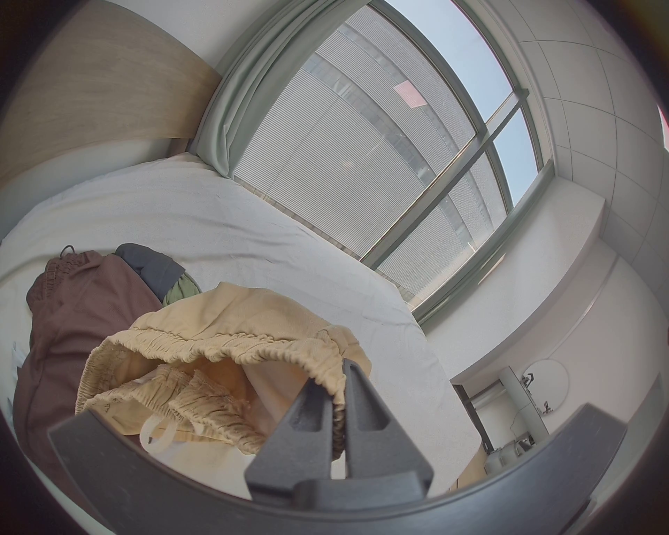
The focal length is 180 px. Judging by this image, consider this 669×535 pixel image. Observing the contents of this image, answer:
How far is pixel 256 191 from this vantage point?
44.89 inches

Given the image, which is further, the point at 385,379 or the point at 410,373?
the point at 410,373

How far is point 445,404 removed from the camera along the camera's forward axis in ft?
2.179

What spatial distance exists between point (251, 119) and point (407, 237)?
4.565ft

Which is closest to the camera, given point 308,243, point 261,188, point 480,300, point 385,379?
point 385,379

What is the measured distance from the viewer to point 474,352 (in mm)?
1463

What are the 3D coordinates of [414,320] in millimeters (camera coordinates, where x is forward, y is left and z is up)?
(1351, -646, -430)

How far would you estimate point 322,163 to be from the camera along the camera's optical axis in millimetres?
1138

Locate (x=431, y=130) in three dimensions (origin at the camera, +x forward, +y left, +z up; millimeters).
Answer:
(1096, -769, 1080)

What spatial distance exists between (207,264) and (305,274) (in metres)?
0.390

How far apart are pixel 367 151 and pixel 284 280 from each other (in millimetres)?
1100

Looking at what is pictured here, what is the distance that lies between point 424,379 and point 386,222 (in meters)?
1.215

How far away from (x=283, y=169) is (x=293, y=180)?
103 mm

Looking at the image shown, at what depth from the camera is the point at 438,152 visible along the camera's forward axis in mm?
1206

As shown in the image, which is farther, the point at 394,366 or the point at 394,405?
the point at 394,366

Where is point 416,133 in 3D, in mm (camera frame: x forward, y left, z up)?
(1105, -629, 1020)

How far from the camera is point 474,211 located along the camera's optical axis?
148.3 cm

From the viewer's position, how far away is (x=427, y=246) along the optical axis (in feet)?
5.258

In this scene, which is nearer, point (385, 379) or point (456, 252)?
point (385, 379)

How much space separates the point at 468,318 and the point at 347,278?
5.299ft

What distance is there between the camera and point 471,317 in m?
1.645

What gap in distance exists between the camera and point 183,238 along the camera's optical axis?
40.5 cm

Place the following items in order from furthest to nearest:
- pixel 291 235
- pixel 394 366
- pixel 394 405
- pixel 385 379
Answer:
pixel 291 235 → pixel 394 366 → pixel 385 379 → pixel 394 405
